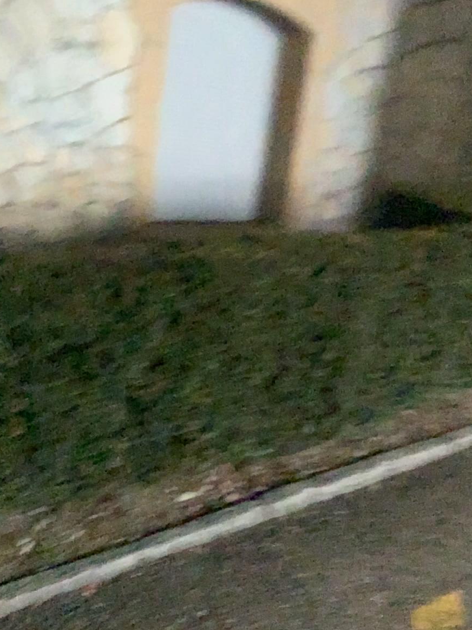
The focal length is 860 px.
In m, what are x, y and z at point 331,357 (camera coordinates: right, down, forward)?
(0.30, 0.13, 2.70)

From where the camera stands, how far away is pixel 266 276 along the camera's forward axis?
2.54 meters

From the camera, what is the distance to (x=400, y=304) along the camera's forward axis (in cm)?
288

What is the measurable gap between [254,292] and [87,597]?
0.95 metres

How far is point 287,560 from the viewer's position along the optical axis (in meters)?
2.48

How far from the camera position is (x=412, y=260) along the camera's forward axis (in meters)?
2.91

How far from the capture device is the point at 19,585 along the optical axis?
220 centimetres

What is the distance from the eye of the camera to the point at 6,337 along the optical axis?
202 cm

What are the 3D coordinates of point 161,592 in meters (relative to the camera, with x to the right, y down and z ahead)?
(-0.20, 0.73, 2.26)

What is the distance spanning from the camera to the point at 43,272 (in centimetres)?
218

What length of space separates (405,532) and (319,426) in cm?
43

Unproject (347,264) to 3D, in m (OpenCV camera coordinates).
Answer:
(0.36, -0.16, 2.71)

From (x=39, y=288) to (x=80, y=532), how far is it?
749 mm

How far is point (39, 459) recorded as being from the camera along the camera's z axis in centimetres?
213

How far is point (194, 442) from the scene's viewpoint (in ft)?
7.97
